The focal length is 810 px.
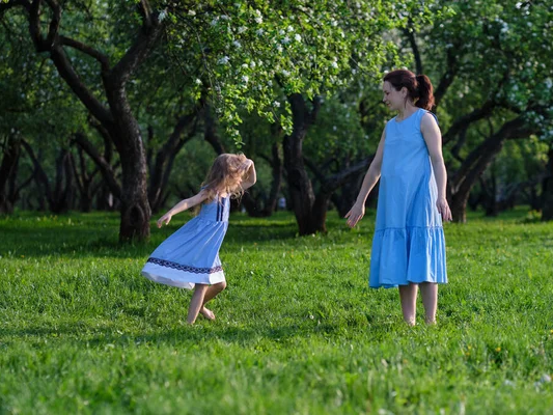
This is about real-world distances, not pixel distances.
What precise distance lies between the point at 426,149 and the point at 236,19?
4595 mm

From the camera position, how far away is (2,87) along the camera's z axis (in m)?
20.0

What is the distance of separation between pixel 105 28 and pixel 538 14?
9.92m

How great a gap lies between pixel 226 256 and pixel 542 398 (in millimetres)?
8773

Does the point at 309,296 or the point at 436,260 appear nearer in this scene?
the point at 436,260

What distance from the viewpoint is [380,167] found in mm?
8210

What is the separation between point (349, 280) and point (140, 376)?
596 cm

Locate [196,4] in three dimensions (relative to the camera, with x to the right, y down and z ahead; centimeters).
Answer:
(-125, -318, 1271)

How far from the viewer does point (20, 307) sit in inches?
369

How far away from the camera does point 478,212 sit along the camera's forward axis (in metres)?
54.9

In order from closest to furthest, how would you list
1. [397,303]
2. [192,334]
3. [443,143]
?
1. [192,334]
2. [397,303]
3. [443,143]

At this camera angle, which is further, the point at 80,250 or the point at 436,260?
the point at 80,250

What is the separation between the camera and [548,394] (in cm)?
497

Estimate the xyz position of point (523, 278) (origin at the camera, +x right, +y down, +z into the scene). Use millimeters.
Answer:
(3448, 992, 11276)

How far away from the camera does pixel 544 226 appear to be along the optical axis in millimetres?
22127

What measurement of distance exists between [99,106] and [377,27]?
543 cm

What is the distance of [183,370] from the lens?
5193 mm

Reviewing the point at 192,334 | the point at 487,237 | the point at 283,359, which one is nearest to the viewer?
the point at 283,359

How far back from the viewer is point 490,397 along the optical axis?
471 centimetres

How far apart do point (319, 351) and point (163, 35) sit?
9.73 meters

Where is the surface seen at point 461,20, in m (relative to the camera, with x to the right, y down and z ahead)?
(4.08, -4.14, 17.87)

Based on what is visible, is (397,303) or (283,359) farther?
(397,303)

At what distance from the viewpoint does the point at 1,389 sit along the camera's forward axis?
498cm
